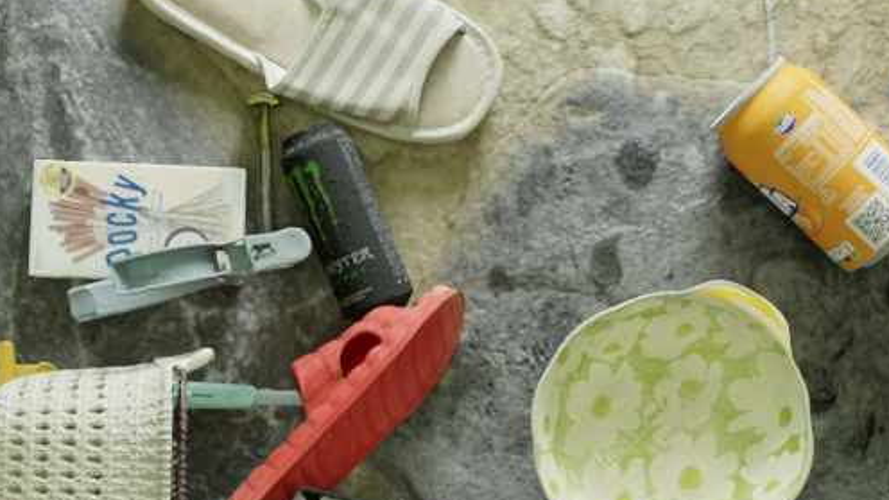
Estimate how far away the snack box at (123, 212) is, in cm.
115.5
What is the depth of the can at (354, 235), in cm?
113.8
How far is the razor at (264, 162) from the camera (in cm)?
115.3
